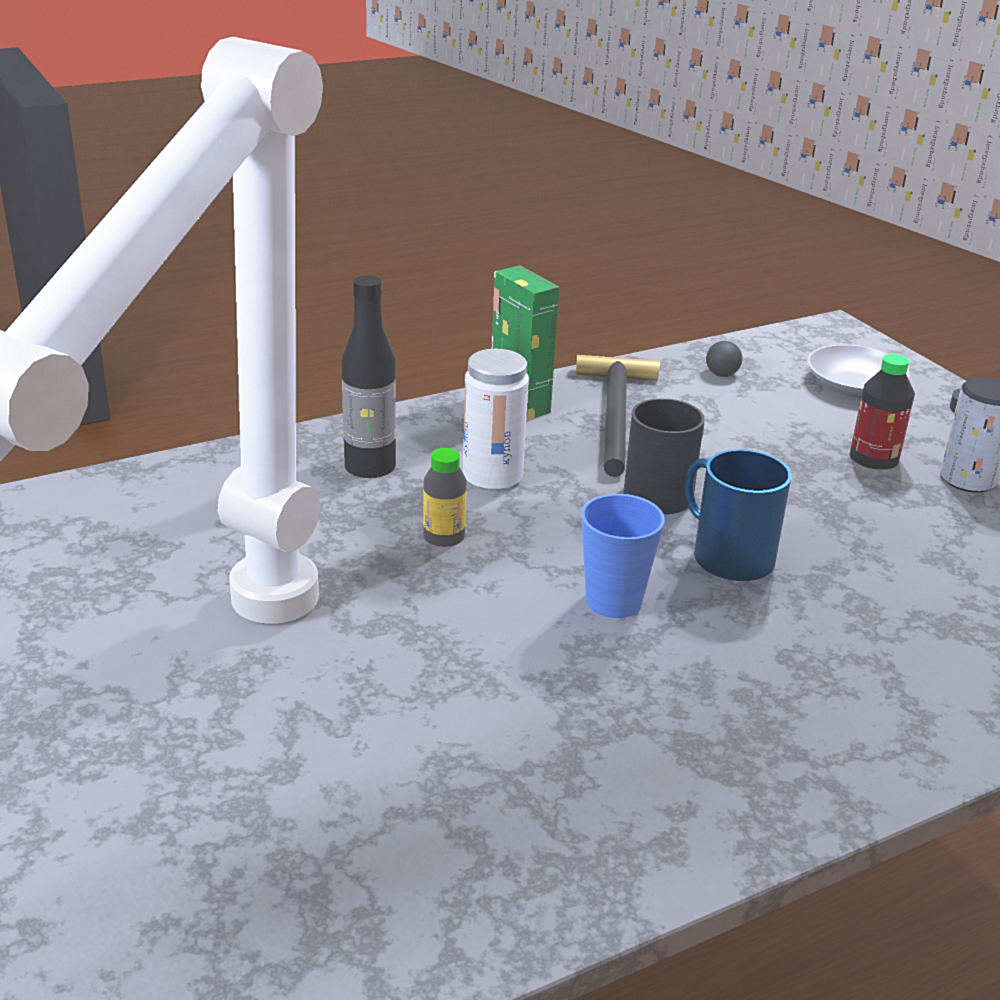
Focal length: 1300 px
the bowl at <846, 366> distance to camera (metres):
1.78
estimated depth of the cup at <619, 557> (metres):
1.24
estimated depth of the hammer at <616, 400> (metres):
1.63
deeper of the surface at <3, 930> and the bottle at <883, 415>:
bottle at <883, 415>
